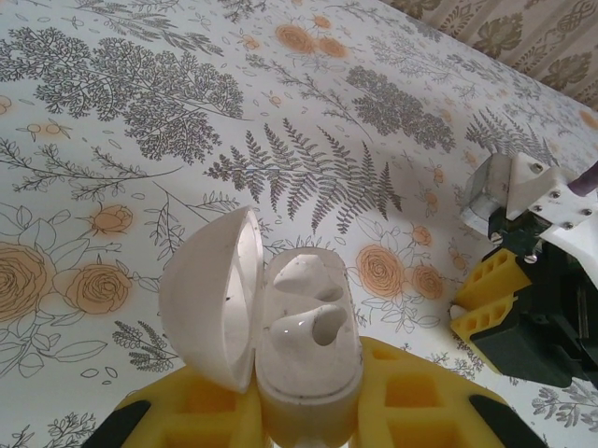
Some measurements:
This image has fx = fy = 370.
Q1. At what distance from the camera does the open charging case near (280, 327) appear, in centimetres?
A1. Roughly 7.1 centimetres.

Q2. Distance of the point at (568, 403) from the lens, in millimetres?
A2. Roughly 272 millimetres.

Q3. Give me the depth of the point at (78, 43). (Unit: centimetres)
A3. Roughly 24.7 centimetres.

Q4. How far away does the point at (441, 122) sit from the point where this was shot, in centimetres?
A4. The depth is 38.5 centimetres.

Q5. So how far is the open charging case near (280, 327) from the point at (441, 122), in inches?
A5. About 14.6 inches, straight-line.

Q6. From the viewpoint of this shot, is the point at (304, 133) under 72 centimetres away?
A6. yes

